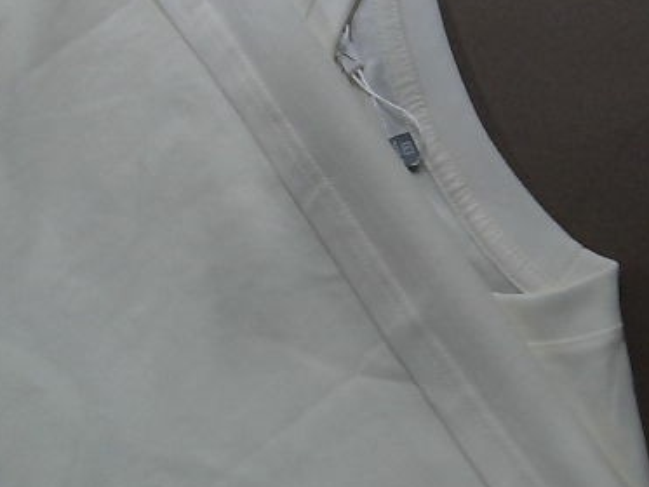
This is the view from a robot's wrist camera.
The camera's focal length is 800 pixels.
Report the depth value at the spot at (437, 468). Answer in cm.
32.6

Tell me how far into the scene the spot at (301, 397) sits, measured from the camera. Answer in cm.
35.2

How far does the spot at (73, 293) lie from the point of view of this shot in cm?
40.2

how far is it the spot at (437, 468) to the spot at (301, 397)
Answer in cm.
6.7

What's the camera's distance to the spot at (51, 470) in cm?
39.3

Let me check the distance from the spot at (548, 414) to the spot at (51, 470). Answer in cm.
23.8

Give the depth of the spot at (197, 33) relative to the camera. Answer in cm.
37.5

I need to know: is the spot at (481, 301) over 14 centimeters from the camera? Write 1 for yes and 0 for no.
1

